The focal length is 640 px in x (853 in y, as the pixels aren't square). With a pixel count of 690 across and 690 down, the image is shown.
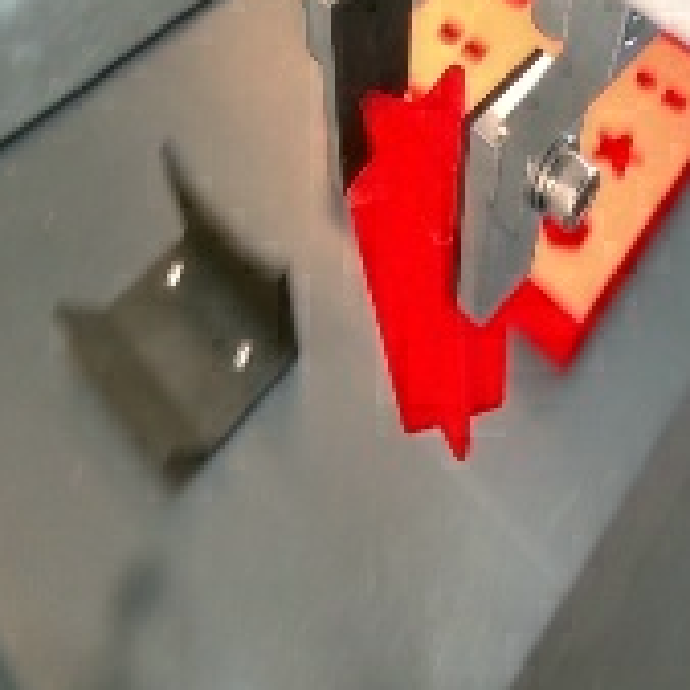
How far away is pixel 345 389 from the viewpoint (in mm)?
436

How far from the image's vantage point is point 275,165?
52.4 centimetres

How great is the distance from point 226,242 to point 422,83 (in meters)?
0.177

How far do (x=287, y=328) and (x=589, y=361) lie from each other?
0.210 meters

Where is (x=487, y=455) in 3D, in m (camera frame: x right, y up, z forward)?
(0.094, -0.054, 0.411)

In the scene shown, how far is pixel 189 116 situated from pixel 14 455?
0.817 ft

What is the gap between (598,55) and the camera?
0.094 metres

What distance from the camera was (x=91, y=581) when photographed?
392 mm

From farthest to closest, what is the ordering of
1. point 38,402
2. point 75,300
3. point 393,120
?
point 75,300 → point 38,402 → point 393,120

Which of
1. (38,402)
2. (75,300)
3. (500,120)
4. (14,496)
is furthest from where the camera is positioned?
(75,300)

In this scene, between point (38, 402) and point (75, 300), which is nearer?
point (38, 402)

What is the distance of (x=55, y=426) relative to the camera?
0.436 meters

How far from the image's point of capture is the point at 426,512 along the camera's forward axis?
397mm

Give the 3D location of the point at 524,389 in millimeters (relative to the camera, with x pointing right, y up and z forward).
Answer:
(123, -23, 428)

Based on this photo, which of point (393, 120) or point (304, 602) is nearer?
point (393, 120)

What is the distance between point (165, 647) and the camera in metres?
0.373

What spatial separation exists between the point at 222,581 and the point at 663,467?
0.276m

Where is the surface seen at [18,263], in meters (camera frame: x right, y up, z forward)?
(-0.243, 0.046, 0.495)

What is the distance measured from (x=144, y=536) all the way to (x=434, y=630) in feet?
0.595

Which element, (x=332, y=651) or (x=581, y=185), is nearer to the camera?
(x=581, y=185)

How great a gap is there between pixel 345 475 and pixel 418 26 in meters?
0.282

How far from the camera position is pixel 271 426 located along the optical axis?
0.427 metres

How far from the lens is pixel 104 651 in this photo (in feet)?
1.227
